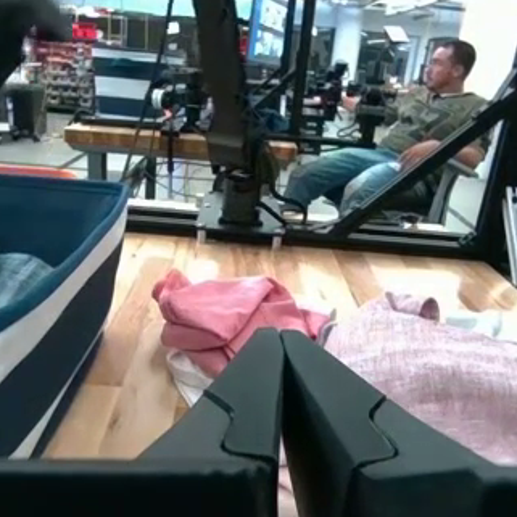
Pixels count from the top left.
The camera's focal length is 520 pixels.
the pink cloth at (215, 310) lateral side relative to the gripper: left
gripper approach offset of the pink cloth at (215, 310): 0.299 meters
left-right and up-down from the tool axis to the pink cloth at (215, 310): 0.024 meters to the left / 0.122 meters down
